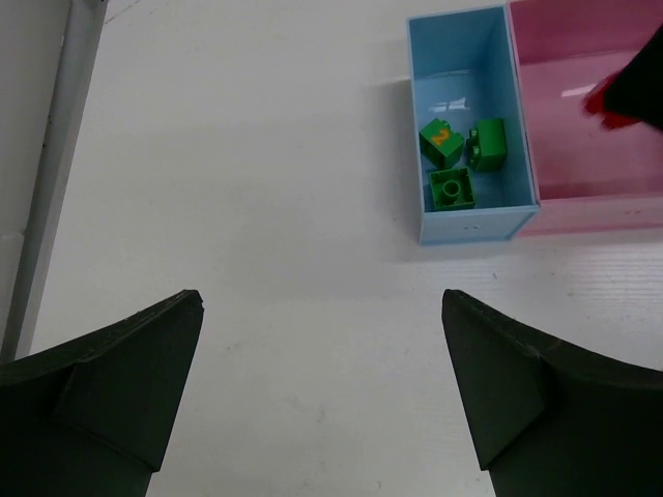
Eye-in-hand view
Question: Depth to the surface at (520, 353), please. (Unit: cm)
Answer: 8.6

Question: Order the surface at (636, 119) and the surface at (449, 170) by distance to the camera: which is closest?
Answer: surface at (636, 119)

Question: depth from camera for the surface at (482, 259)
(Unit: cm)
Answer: 32.8

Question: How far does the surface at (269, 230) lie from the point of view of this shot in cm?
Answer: 36.5

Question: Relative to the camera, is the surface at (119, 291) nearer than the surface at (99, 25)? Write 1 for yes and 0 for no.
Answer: 1

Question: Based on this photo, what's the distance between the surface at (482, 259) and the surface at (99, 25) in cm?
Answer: 49.5

